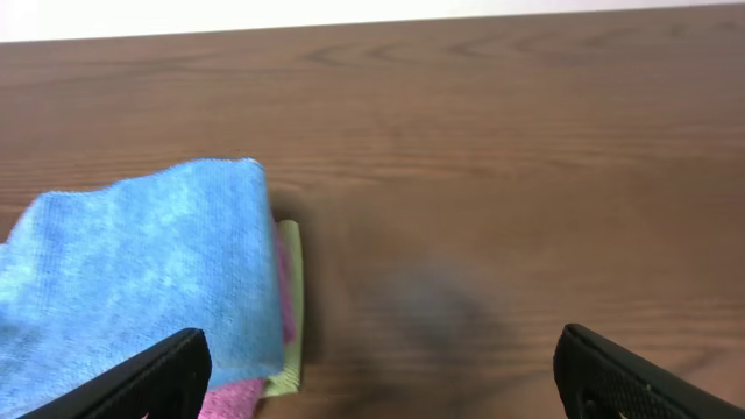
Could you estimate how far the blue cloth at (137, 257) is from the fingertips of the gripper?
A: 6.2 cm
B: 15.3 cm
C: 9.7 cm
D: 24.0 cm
B

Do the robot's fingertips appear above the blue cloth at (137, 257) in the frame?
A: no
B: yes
A

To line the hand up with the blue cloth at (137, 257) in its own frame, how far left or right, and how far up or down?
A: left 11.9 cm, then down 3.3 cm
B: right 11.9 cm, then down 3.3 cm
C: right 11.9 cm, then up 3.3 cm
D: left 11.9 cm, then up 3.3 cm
A

